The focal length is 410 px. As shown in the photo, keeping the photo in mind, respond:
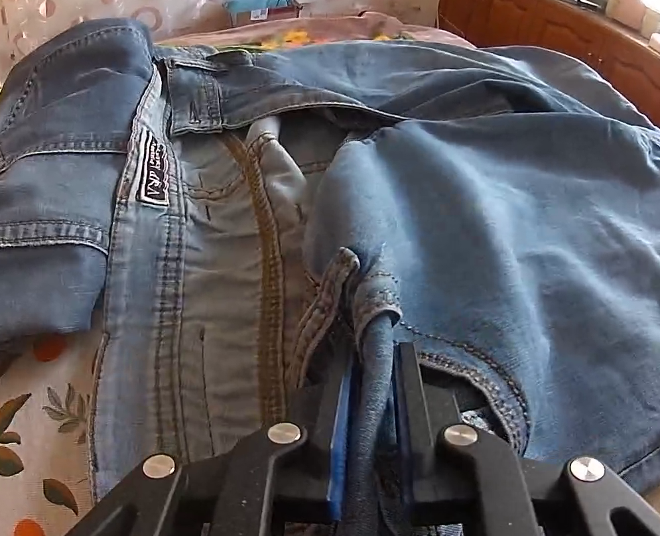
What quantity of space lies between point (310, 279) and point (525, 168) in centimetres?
17.0

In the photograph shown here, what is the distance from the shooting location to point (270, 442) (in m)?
0.076

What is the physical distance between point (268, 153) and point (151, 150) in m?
0.069

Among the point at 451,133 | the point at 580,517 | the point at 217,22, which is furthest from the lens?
the point at 217,22

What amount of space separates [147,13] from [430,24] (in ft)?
4.852

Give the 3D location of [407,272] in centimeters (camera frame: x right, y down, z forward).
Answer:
(2.8, 0.2, 14.8)

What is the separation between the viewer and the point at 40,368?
159mm

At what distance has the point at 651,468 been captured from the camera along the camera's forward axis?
12.2 cm

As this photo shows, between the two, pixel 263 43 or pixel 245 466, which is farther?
pixel 263 43

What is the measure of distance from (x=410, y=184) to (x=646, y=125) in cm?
33.7

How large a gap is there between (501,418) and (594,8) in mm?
1893

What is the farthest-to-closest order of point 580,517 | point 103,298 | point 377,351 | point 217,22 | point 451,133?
1. point 217,22
2. point 451,133
3. point 103,298
4. point 377,351
5. point 580,517

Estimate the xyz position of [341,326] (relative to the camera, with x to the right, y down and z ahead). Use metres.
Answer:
(0.004, 0.019, 0.131)

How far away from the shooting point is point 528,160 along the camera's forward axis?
248 millimetres

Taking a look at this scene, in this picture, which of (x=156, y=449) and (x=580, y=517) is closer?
(x=580, y=517)

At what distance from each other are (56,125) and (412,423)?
0.814 ft

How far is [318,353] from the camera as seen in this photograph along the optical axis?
130 millimetres

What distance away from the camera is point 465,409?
0.381 ft

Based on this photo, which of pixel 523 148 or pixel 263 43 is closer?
pixel 523 148

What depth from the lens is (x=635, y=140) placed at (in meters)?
0.262

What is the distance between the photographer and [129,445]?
0.432ft

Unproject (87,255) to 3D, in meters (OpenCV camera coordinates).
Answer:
(-0.111, -0.005, 0.163)

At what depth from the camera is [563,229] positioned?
0.212m
